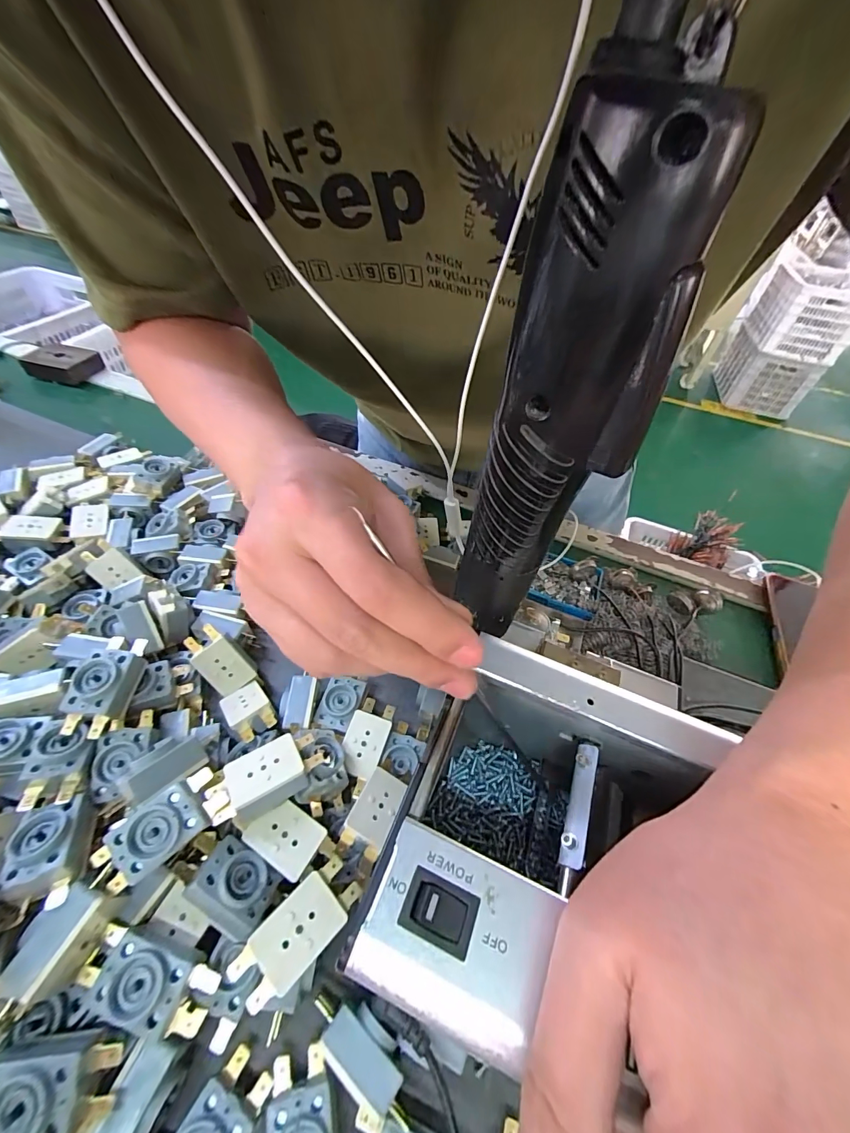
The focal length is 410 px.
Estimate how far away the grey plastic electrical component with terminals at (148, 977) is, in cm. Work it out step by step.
Endpoints: (166, 937), (122, 1030)
Real size: about 4.7 cm
Size in the image = sqrt((166 - 122)^2 + (1030 - 937)^2) = 103 px
Distance = focal length * real size / size in the image = 410 * 4.7 / 103 = 18.7 cm
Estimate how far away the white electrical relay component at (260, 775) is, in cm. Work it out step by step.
Endpoints: (206, 812), (301, 757)
Real size: about 6.1 cm
Size in the image = sqrt((301 - 206)^2 + (812 - 757)^2) = 110 px
Distance = focal length * real size / size in the image = 410 * 6.1 / 110 = 22.7 cm
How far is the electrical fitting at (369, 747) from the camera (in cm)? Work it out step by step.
Endpoints: (384, 718), (353, 795)
Real size: about 5.6 cm
Size in the image = sqrt((384 - 353)^2 + (795 - 718)^2) = 83 px
Distance = focal length * real size / size in the image = 410 * 5.6 / 83 = 27.7 cm
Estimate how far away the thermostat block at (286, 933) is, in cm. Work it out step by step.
Endpoints: (340, 904), (245, 1006)
Real size: about 6.6 cm
Size in the image = sqrt((340 - 245)^2 + (1006 - 904)^2) = 139 px
Distance = focal length * real size / size in the image = 410 * 6.6 / 139 = 19.5 cm
